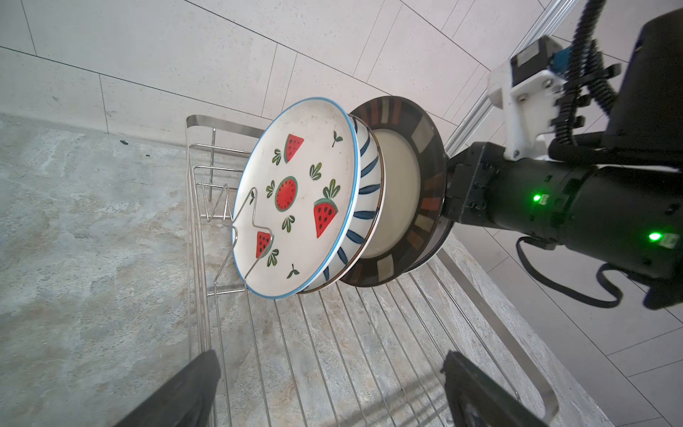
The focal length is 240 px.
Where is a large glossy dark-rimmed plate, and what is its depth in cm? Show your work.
Pixel: (402, 125)
Opposite edges: (390, 280), (402, 97)
Size in pixels = sqrt((402 - 390)^2 + (280 - 97)^2) = 183 px
Actual size ≈ 19.4 cm
Depth = focal length * actual size / size in pixels = 240 * 19.4 / 183 = 25.4 cm
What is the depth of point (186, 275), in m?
0.277
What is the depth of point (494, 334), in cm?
44.0
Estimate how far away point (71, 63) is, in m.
0.329
